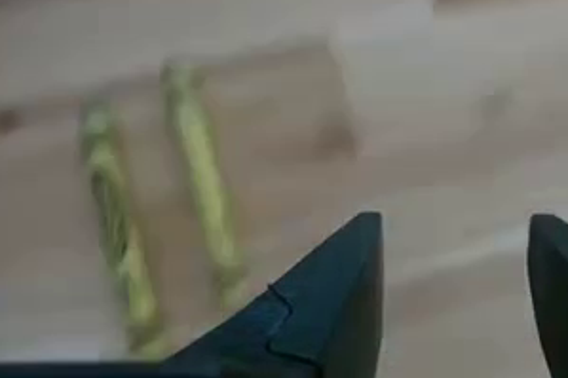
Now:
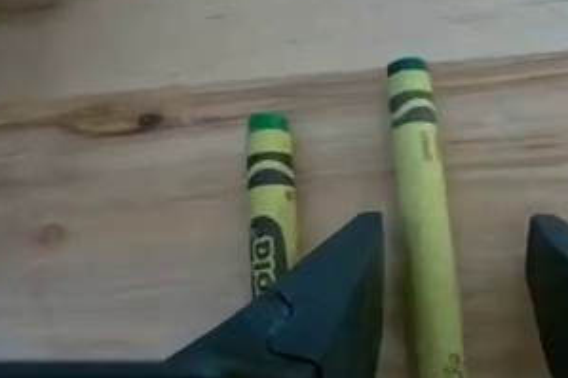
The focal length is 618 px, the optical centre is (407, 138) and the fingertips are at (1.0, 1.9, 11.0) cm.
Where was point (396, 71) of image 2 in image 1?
[166, 69]
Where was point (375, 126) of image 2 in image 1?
[158, 104]
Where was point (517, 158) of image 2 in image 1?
[247, 110]
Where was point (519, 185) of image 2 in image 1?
[249, 125]
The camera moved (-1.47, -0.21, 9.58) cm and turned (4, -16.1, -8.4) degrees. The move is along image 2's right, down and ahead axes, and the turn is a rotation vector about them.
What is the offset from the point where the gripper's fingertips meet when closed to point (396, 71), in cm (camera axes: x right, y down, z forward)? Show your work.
Same point in image 1: (166, 69)
Lens distortion: small
With the camera's turn undone = (166, 69) rotated by (-4, 16.1, 8.4) degrees = (360, 96)
Shift in x = 360 − 396 = -36 px
Pixels from centre = 360 − 407 = -47 px
Depth = (focal length × move right − pixels from centre × move ahead) ÷ shift = (618 × (-1.47) − (-47) × 9.58) ÷ (-36) = (-908.46 − (-450.26)) ÷ (-36) = -458.2 ÷ (-36) = 12.7 cm
Right of the camera = (x − centre x) × depth ÷ focal length = (396 − 407) × 12.7 ÷ 618 = -0.2 cm
Down from the camera = (y − centre y) × depth ÷ focal length = (71 − 138) × 12.7 ÷ 618 = -1.4 cm
From the fingertips = (right, down, depth) − fingertips = (-0.2, -1.4, 12.7) − (1.0, 1.9, 11.0) = (-1.2, -3.3, 1.7) cm
If I closed now, would that point be between the fingertips? no
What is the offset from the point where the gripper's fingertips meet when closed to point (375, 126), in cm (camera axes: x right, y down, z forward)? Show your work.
Same point in image 1: (158, 104)
Lens distortion: small, but the parallax is too slight for a reliable depth
Depth by eye ≈ 12.2 cm
Right of the camera = (x − centre x) × depth ÷ focal length = (375 − 407) × 12.2 ÷ 618 = -0.6 cm
Down from the camera = (y − centre y) × depth ÷ focal length = (126 − 138) × 12.2 ÷ 618 = -0.2 cm
From the fingertips = (right, down, depth) − fingertips = (-0.6, -0.2, 12.2) − (1.0, 1.9, 11.0) = (-1.6, -2.1, 1.2) cm
If I closed now, would that point be between the fingertips? no
